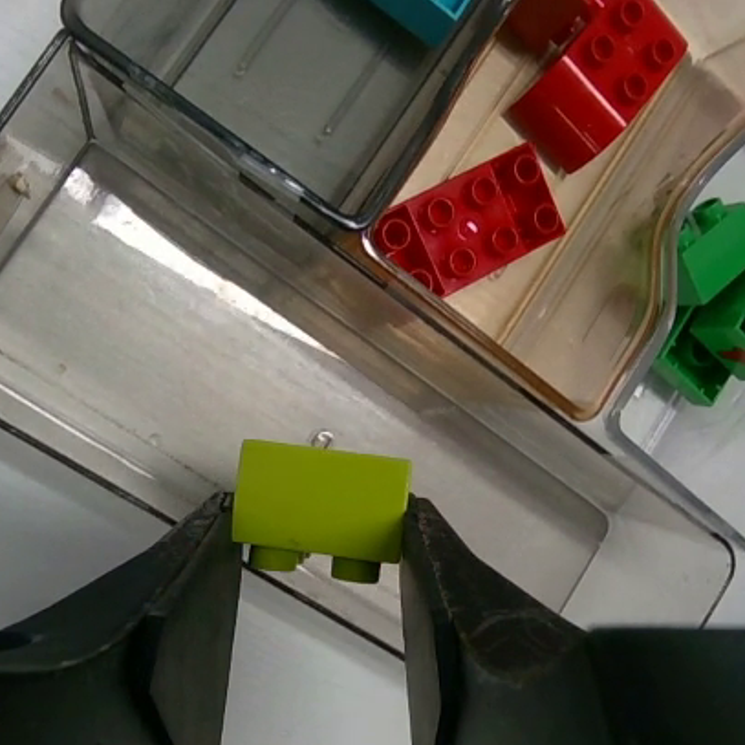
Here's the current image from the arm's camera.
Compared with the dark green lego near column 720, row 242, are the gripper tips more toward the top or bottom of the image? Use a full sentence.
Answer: The gripper tips are nearer the bottom of the image than the dark green lego near column 720, row 242.
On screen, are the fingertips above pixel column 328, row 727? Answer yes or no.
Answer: Yes.
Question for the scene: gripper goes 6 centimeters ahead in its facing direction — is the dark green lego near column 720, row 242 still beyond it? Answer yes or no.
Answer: Yes.
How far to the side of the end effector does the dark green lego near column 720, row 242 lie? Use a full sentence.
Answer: Measured sideways from the fingers, the position of the dark green lego near column 720, row 242 is 12.5 centimeters right.
